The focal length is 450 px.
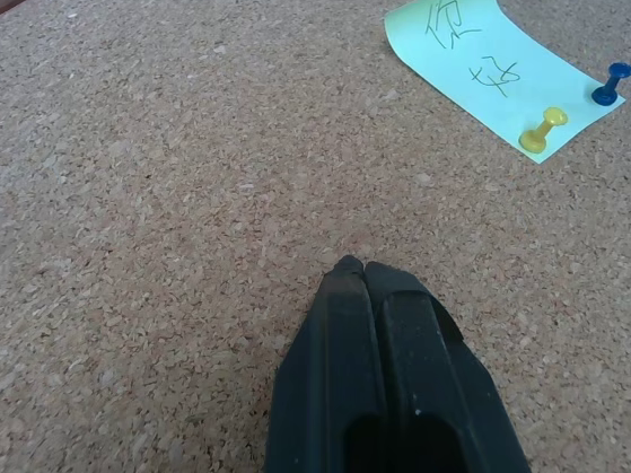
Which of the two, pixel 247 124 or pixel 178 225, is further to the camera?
pixel 247 124

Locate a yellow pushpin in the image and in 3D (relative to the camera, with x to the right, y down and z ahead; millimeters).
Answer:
[542, 130], at (67, -31, 129)

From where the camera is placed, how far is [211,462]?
0.08m

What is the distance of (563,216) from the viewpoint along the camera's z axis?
0.12 m

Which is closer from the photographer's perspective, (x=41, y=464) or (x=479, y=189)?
(x=41, y=464)

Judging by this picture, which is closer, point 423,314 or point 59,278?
point 423,314

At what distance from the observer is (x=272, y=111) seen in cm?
13.7

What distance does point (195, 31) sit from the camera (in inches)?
6.27

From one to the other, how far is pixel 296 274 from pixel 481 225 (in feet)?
0.17

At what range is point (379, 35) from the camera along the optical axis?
0.531 feet

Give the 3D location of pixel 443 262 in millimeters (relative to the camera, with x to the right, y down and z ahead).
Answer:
(32, 6, 110)

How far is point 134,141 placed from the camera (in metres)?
0.13

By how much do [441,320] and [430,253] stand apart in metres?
0.04

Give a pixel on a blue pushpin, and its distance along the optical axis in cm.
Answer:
(612, 82), 13.9 cm

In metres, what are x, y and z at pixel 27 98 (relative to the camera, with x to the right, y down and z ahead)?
(-0.088, -0.042, 0.137)

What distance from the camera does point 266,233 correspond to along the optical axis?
0.11 m

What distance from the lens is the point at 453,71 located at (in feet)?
0.50

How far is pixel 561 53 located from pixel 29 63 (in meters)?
0.18

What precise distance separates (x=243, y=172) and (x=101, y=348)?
0.186ft
